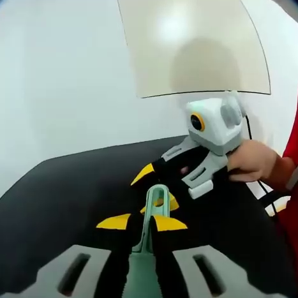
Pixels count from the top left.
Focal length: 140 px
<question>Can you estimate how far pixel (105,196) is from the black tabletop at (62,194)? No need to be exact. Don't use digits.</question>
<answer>twelve centimetres</answer>
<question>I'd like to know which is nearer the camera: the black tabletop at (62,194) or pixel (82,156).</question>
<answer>the black tabletop at (62,194)</answer>
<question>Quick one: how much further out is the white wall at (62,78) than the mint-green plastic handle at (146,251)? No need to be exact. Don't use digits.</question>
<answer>twenty-nine centimetres</answer>
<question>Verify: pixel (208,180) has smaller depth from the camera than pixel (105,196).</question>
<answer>yes</answer>
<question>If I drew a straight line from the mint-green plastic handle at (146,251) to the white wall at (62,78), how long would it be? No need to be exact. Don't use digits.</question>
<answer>fifty-seven centimetres</answer>
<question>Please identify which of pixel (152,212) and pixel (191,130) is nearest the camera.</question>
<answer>pixel (152,212)</answer>
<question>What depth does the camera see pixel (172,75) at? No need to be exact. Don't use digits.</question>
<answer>forty centimetres</answer>
